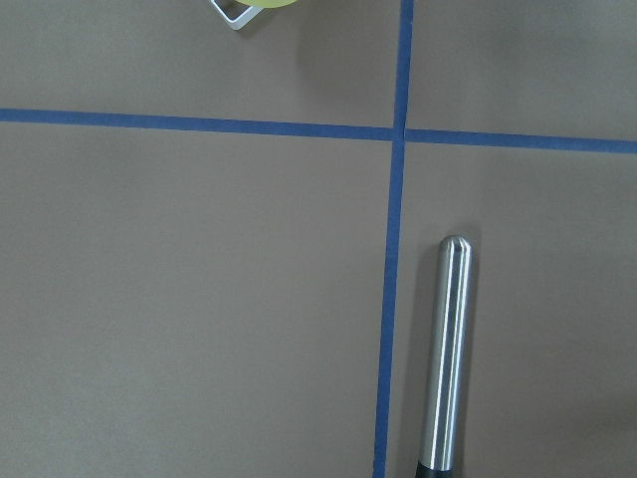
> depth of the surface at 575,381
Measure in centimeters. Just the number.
35.9
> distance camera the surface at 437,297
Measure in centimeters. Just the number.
34.6
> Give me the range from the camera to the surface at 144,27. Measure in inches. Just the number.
13.7
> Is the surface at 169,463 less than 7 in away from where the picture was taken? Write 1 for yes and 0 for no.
0
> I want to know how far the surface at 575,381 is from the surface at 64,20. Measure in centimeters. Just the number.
48.0
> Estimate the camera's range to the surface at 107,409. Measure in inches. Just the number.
14.3
